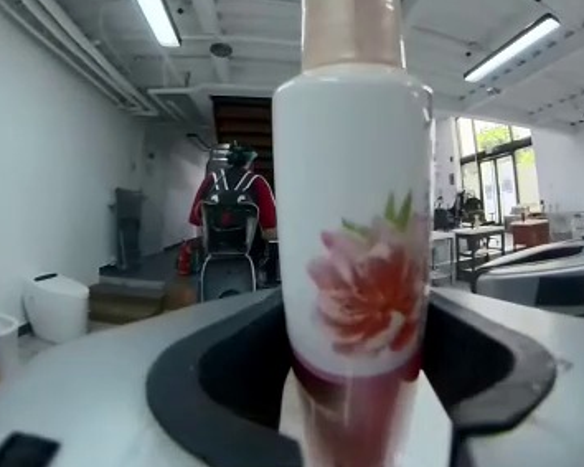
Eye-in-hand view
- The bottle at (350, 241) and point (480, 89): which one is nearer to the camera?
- The bottle at (350, 241).
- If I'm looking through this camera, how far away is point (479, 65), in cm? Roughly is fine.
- Approx. 170 cm.
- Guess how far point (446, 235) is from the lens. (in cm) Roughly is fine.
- Approx. 304 cm.
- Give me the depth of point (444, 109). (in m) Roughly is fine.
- Approx. 3.13 m.
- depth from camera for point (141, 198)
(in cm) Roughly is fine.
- Approx. 399 cm.
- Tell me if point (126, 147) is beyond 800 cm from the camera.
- No.
